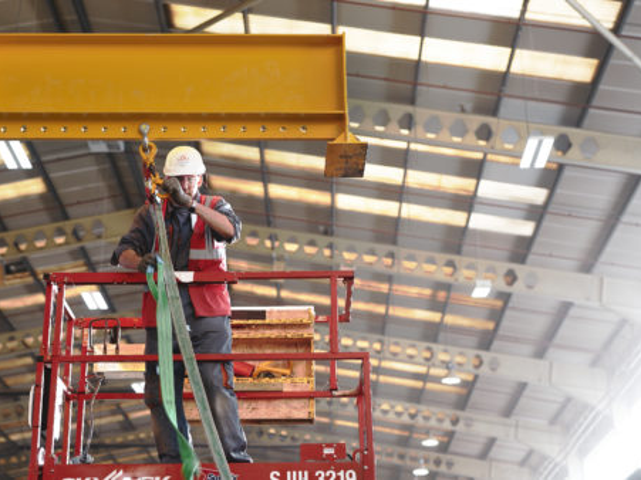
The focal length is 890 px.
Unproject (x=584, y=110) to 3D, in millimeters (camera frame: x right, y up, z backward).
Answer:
(4844, 2385, -16460)

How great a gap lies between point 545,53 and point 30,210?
13.4m

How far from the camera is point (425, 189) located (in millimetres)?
19962

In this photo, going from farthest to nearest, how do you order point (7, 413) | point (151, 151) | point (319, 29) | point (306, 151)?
point (7, 413), point (306, 151), point (319, 29), point (151, 151)

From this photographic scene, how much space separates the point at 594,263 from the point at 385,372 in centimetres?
1044

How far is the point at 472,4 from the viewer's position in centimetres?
1498

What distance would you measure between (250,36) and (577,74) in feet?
33.5

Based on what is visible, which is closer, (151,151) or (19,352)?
(151,151)

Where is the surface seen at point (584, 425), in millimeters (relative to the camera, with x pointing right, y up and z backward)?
(8004, -5621, -27196)

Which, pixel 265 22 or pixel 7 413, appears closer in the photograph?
pixel 265 22

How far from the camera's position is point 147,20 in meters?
16.8

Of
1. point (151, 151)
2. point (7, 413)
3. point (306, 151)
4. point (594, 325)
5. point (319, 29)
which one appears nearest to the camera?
point (151, 151)

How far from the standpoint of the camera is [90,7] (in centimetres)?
1666

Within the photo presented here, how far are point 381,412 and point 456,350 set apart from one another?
675 cm

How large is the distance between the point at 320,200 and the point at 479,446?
16189mm

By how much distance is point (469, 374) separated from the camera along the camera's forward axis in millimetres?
27678

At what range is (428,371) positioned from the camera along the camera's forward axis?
28.5 meters

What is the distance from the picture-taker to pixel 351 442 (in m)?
36.0

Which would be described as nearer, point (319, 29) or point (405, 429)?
point (319, 29)

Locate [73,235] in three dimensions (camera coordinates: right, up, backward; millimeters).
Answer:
(-6220, 125, -22094)

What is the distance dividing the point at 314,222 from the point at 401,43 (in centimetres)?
730

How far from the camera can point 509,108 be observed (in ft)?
55.4

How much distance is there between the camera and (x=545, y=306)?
22.9 meters
